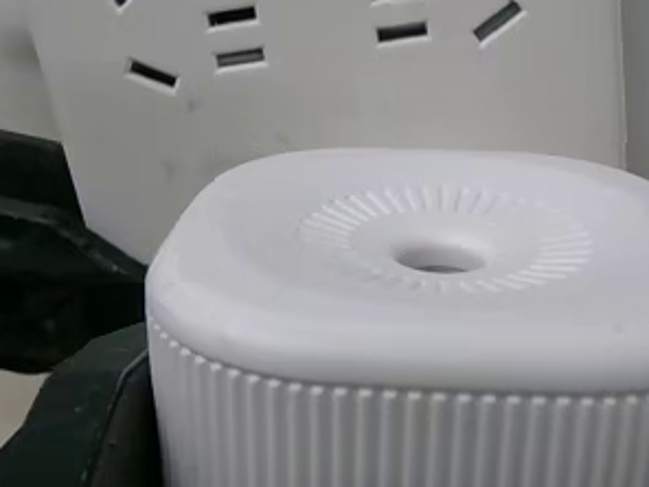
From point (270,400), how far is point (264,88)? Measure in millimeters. 62 millimeters or so.
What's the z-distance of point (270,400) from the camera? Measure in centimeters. Point (270,400) sits about 6.7 centimeters away.
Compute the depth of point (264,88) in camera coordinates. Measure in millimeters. I'd estimate 119 millimeters.
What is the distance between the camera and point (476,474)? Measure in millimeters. I'd say 66 millimeters.
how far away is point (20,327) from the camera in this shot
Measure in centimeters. I'd say 12.6 centimeters.
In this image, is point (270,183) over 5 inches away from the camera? No
